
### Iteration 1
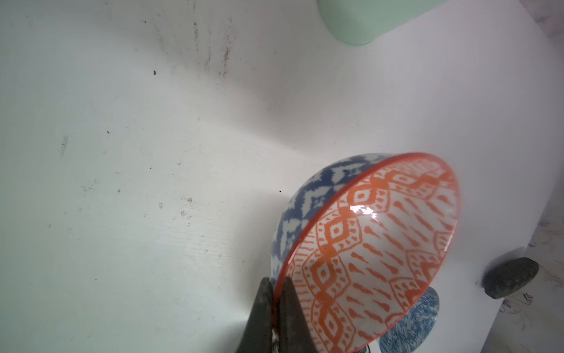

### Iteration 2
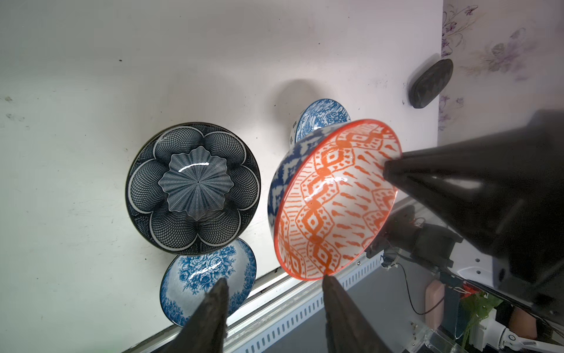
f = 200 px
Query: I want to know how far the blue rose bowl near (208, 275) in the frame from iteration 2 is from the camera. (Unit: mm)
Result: roughly 296 mm
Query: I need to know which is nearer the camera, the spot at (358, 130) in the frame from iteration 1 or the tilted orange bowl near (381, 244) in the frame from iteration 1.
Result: the tilted orange bowl near (381, 244) in the frame from iteration 1
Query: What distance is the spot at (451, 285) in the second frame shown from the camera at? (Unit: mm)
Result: roughly 369 mm
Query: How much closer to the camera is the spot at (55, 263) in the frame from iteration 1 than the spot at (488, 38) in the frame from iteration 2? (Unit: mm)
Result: 338 mm
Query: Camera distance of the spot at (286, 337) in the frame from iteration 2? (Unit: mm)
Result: roughly 402 mm
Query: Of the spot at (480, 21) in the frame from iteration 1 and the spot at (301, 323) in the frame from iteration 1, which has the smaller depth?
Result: the spot at (301, 323) in the frame from iteration 1
